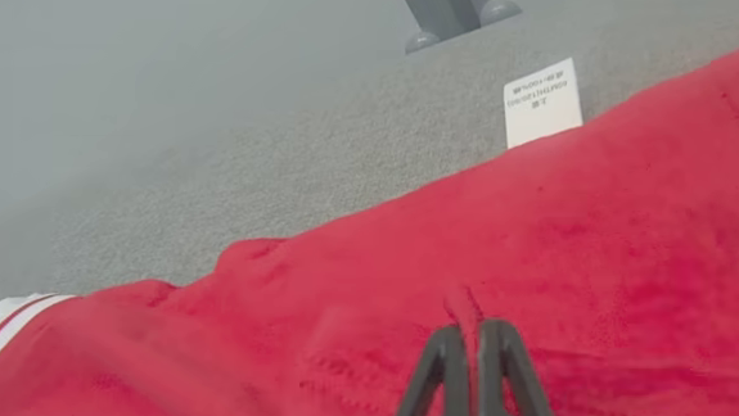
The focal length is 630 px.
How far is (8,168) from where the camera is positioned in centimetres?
91.6

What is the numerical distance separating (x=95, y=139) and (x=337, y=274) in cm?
71.4

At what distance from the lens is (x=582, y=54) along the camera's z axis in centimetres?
24.3

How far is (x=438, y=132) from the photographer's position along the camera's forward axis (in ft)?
0.821

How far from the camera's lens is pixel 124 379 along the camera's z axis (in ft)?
0.674

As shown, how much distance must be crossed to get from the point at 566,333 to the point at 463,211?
6.2 centimetres

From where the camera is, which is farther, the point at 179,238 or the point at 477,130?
the point at 179,238

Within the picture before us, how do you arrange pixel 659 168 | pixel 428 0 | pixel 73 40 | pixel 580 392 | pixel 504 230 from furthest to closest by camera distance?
pixel 73 40 > pixel 428 0 > pixel 504 230 > pixel 659 168 > pixel 580 392

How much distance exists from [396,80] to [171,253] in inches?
5.11

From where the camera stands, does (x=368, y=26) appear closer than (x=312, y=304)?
No

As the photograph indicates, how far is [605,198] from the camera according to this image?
0.158 metres

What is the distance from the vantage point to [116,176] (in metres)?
0.420

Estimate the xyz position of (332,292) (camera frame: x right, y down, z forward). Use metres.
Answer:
(-0.011, 0.026, 0.197)

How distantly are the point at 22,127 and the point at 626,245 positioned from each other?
2.796 feet

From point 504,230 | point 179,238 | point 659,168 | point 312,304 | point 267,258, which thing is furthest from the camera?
point 179,238

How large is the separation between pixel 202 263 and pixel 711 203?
0.198 meters

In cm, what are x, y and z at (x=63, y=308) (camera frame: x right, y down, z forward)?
(-11.1, 3.8, 24.6)

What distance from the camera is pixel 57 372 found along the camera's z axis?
23.5 centimetres

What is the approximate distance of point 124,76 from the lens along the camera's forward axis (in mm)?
748

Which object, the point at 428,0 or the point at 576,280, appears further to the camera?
the point at 428,0

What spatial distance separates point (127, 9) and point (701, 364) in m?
0.676

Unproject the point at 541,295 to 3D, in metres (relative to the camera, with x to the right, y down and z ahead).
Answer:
(0.043, 0.022, 0.154)

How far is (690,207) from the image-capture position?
14.0cm
